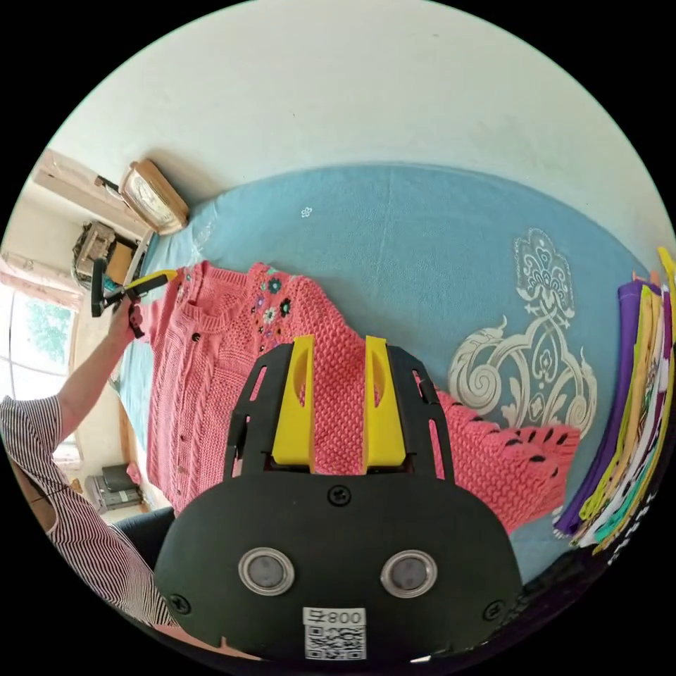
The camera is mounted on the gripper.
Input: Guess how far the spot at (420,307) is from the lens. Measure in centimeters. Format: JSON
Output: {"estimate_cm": 20.4}
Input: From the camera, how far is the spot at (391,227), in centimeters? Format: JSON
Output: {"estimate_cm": 22.6}
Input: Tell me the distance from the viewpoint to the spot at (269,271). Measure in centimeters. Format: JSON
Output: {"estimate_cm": 25.8}
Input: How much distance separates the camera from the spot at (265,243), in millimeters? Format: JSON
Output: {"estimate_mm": 294}
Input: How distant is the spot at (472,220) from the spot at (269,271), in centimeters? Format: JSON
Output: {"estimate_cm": 28.4}
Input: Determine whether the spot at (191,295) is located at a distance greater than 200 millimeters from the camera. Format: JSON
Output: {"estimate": true}
